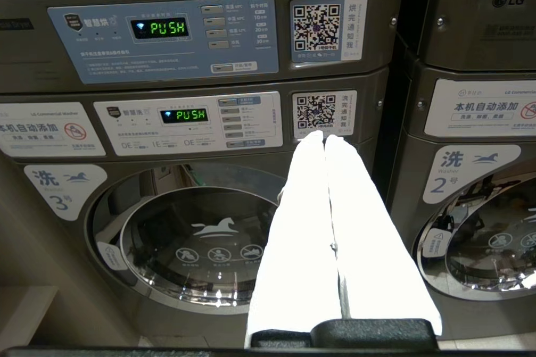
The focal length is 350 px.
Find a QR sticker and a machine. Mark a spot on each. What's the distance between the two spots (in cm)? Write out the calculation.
QR sticker: pixel (316, 17), depth ≈ 46.3 cm
Machine: pixel (510, 196), depth ≈ 72.4 cm
Difference in the image plane ≈ 49.7 cm
Depth difference = 72.4 − 46.3 = 26.1 cm
Distance = √(difference in the image plane² + depth difference²) = √(49.7² + 26.1²) = 56.1 cm
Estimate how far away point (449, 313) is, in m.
1.032
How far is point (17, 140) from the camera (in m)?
0.580
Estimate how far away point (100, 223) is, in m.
0.735
